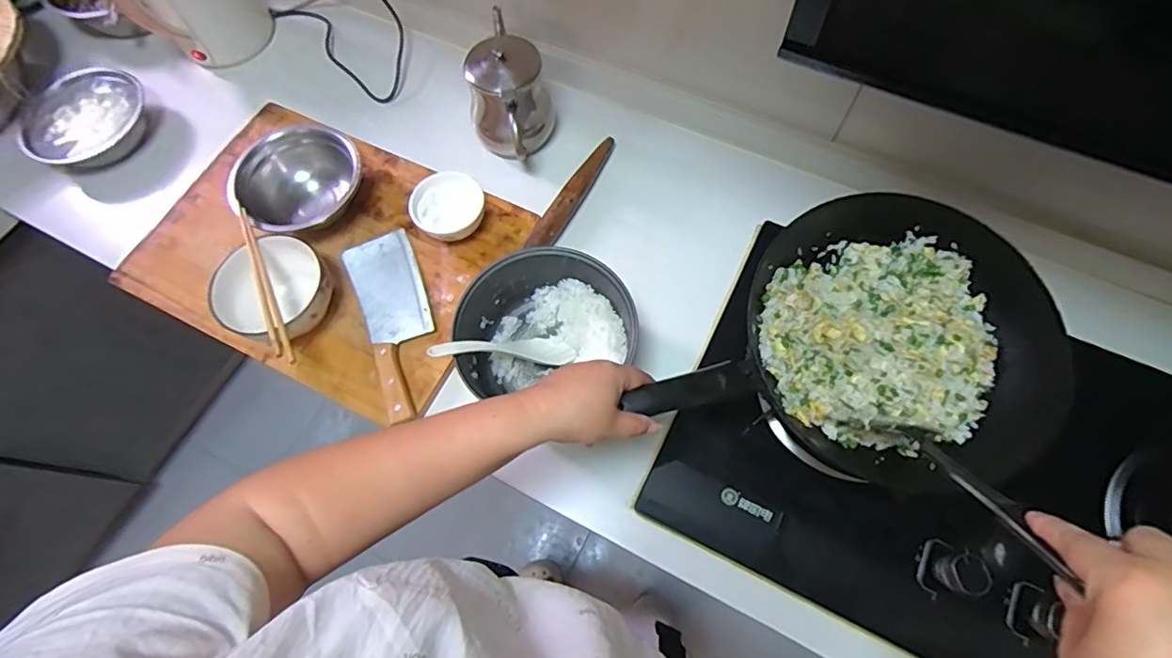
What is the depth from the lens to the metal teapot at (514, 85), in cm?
79.8
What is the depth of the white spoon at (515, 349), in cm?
66.4
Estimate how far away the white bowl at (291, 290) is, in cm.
70.2
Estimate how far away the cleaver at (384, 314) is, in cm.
72.3
